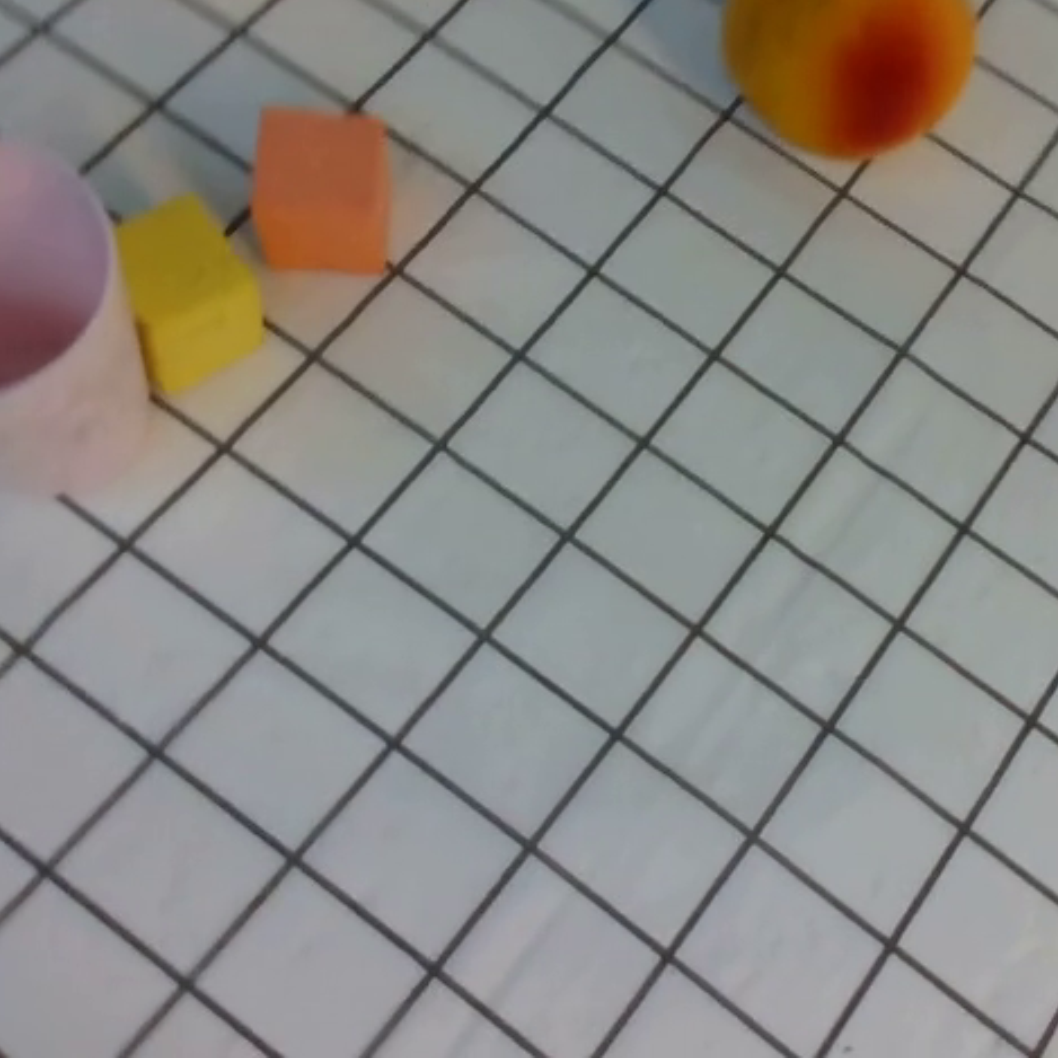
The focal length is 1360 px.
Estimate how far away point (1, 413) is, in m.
0.350
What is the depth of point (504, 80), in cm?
47.0
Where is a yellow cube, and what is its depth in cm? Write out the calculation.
Position in the image: (192, 289)
Edges: (169, 202), (214, 370)
Span in the image = √((214 − 169)² + (370 − 202)²) = 174 px
True span ≈ 5.0 cm
Depth = focal length × true span ÷ span in the image = 1360 × 5.0 ÷ 174 = 39.1 cm
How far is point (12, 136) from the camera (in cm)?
44.1
